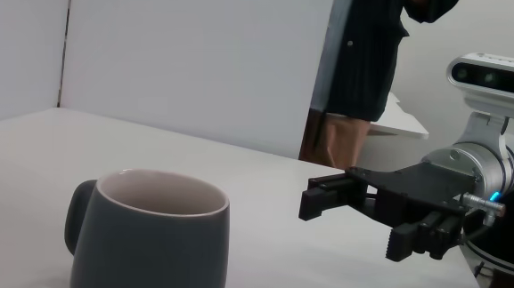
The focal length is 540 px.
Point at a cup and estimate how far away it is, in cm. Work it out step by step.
Pixel: (146, 235)
Edges: (74, 261), (226, 261)
Span in pixels = 226 - 74 = 152 px
Real span ≈ 9.0 cm
Depth = focal length × real span / span in pixels = 540 × 9.0 / 152 = 32.0 cm
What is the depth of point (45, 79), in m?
0.826
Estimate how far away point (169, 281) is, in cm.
30.0
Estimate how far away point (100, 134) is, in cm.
76.9
